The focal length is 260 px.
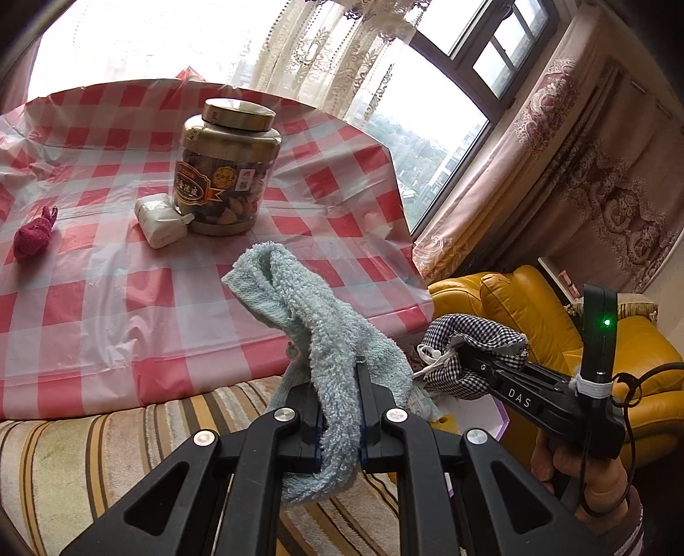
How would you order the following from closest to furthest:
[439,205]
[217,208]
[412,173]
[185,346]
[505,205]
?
[185,346]
[217,208]
[505,205]
[412,173]
[439,205]

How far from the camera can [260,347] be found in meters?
0.252

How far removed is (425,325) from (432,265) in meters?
0.980

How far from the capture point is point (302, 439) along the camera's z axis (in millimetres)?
71

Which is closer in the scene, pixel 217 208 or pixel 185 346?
pixel 185 346

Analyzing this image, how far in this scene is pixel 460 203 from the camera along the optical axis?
43.63 inches

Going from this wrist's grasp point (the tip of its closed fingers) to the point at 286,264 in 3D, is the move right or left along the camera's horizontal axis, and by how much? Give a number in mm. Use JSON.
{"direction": "left", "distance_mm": 21}

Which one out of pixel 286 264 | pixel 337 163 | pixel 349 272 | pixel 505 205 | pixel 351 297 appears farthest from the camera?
pixel 505 205

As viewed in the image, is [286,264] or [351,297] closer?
[286,264]

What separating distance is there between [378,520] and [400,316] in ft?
0.956

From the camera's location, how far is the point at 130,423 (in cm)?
12.2

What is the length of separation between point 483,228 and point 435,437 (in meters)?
1.382

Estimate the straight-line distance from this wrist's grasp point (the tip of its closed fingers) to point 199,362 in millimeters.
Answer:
151

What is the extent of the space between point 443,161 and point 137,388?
1.685 meters

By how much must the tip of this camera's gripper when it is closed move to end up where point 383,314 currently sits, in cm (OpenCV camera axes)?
(6.5, -0.9, 23.6)

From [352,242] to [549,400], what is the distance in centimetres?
39.6

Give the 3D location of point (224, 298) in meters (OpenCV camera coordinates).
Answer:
(-0.123, 0.003, 0.271)

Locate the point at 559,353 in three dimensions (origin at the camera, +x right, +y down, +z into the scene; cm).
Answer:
(61.8, 16.0, 52.6)

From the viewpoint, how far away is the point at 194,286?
26.1 centimetres

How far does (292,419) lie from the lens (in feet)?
0.244

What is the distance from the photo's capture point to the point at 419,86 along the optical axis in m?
0.883

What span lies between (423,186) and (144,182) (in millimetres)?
1502

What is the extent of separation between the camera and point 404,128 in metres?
1.087

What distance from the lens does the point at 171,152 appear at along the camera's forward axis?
0.442m

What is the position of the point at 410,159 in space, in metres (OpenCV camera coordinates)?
(0.404, -0.749, 1.272)

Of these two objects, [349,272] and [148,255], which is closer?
[148,255]

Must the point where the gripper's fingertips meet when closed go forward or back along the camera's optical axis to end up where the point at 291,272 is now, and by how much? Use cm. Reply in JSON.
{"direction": "back", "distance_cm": 2.4}
